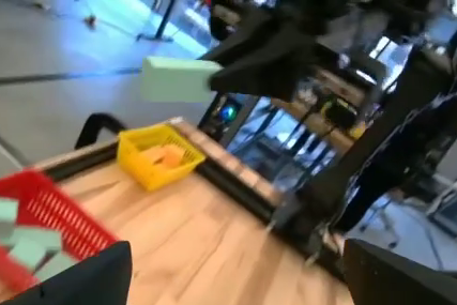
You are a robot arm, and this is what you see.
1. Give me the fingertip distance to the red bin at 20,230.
approx 36.9 cm
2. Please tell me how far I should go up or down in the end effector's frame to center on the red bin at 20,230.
down 11.9 cm
